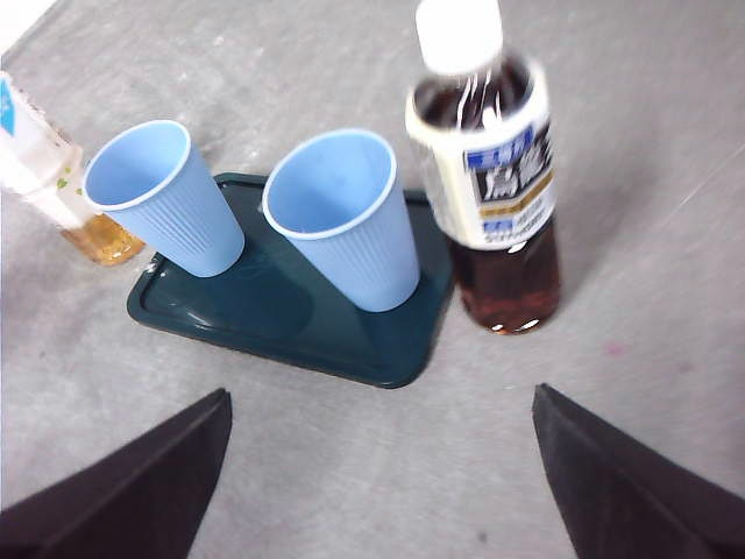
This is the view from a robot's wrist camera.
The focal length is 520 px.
end effector to the tray at pixel (272, 309) axial ... 258 millimeters
the tray at pixel (272, 309) side relative to gripper (left/right) ... left
